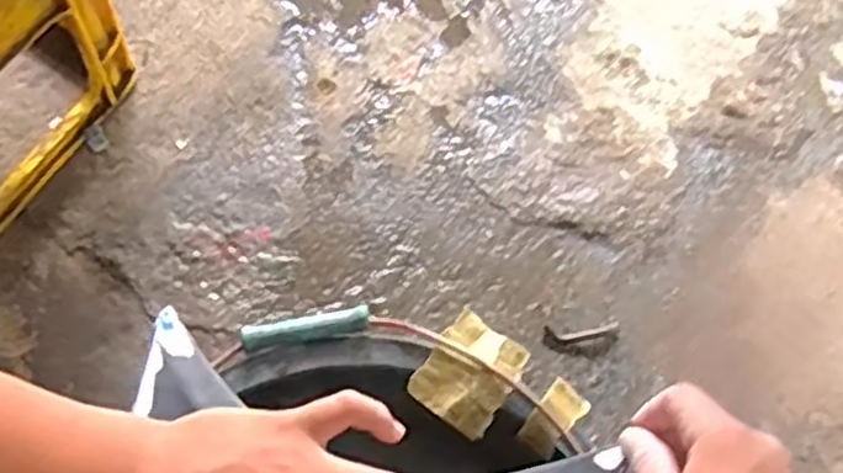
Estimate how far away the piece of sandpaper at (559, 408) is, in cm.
48.0
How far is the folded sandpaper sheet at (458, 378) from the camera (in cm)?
48.8
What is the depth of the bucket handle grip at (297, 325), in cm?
48.8
